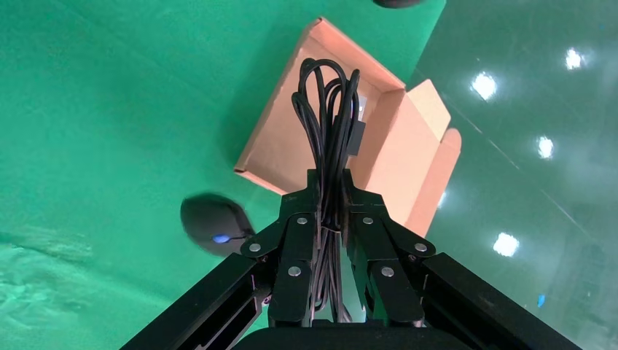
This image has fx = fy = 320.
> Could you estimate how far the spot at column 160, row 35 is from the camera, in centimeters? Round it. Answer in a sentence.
Measured from the camera, the spot at column 160, row 35 is 37 cm away.
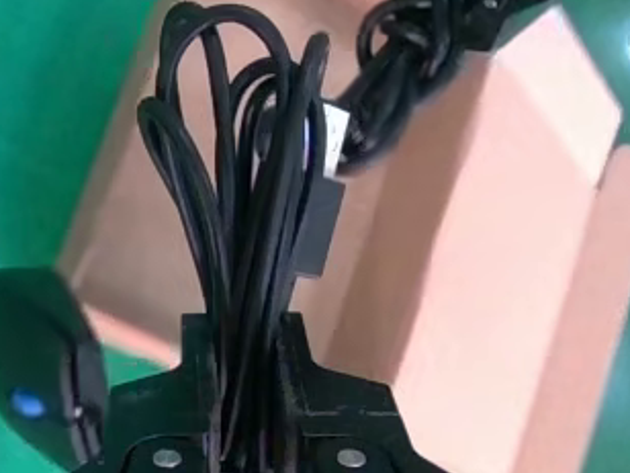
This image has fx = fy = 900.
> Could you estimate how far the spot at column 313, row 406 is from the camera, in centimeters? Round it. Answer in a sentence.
Measured from the camera, the spot at column 313, row 406 is 13 cm away.
